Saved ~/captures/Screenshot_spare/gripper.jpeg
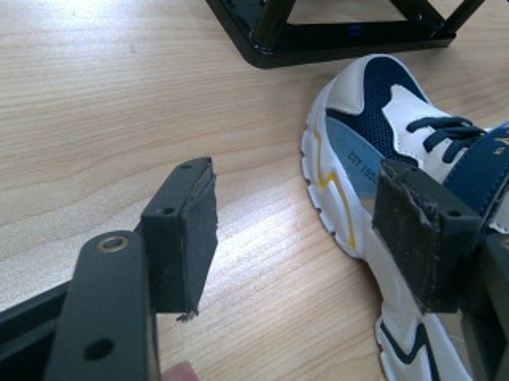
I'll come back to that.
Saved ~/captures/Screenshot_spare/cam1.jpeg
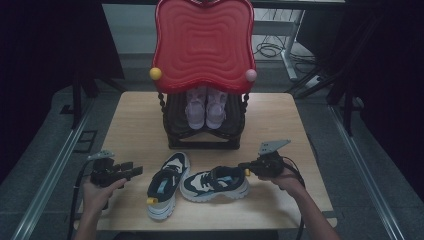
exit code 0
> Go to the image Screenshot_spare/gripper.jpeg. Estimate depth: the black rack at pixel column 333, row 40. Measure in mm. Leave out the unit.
266
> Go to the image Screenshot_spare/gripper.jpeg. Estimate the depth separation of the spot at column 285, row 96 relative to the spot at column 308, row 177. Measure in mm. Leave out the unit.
32
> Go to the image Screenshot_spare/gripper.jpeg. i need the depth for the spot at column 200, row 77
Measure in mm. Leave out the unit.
215
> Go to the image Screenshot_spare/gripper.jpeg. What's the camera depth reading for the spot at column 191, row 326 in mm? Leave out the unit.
143
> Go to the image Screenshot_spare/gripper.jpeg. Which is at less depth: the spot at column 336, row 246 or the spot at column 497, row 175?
spot at column 497, row 175
